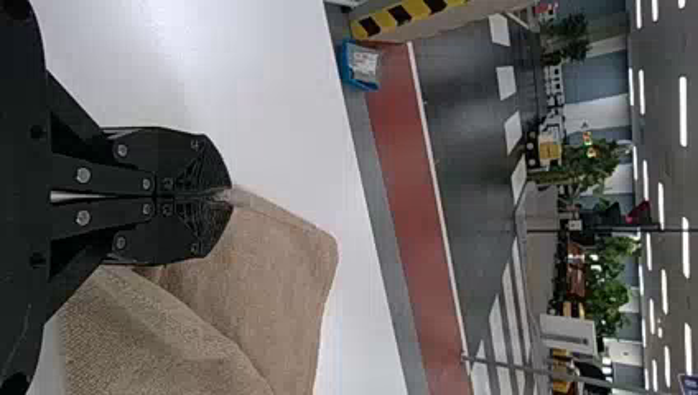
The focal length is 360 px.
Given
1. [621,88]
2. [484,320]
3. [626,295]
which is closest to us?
[484,320]

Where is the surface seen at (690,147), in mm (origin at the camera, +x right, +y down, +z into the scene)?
(5882, -839, 6090)

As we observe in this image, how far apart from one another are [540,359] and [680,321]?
3362 millimetres

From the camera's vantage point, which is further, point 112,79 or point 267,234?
point 267,234

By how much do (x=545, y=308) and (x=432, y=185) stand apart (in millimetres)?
6988

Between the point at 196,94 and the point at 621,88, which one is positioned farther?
the point at 621,88

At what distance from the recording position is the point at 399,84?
2.605m

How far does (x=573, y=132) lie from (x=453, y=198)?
11.506 metres

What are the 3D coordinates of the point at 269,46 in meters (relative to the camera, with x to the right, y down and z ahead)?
(-0.086, -0.161, 0.383)

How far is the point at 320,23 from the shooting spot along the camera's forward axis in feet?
1.488

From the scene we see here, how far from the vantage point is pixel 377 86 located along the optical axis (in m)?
2.034

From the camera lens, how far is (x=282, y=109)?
1.294 feet

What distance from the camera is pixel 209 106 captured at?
323mm

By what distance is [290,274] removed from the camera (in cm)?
36.7

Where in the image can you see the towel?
[264,272]

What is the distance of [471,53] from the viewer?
177.95 inches

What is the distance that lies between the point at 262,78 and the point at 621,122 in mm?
14859

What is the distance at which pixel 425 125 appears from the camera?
298.5 cm
